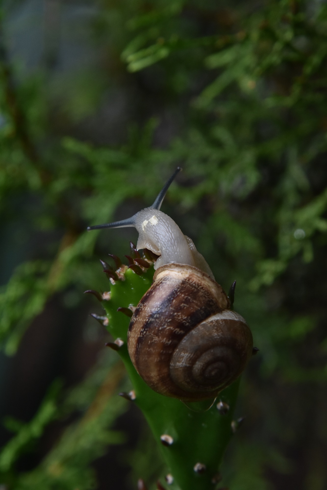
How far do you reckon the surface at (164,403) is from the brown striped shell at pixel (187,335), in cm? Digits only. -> 1.9
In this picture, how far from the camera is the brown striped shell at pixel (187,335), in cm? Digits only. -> 11.4
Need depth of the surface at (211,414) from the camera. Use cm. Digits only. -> 12.3
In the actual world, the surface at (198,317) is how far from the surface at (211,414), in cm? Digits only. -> 2.4
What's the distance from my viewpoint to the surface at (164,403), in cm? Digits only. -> 12.4
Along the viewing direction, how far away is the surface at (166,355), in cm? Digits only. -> 11.3
